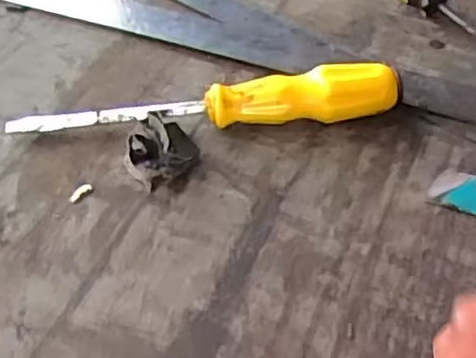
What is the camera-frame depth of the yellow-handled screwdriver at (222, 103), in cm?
35.2
